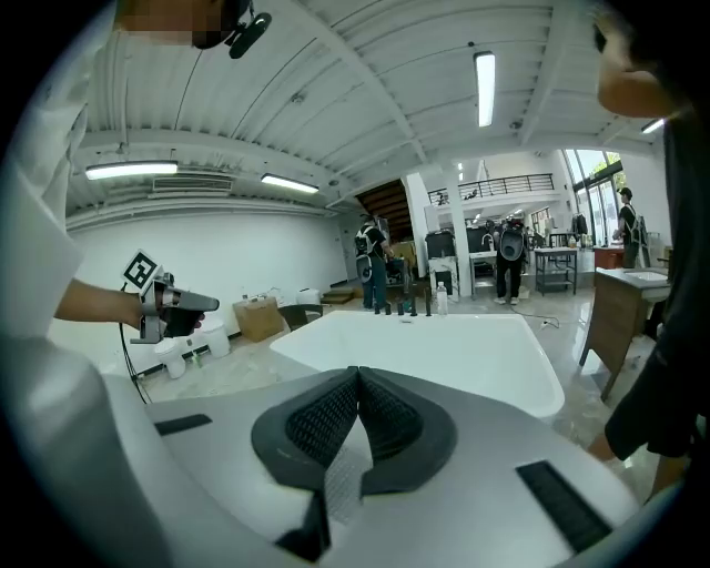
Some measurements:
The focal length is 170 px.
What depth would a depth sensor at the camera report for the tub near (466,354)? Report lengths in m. Roughly 0.78 metres.
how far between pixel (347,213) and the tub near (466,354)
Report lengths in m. Roughly 4.95 metres.
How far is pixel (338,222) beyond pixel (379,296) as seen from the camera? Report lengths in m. Roughly 2.15 metres.
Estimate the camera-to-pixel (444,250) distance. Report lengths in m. Roughly 3.08 metres.
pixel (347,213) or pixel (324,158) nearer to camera Pixel (324,158).
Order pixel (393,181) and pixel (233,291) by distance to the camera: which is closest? Pixel (233,291).
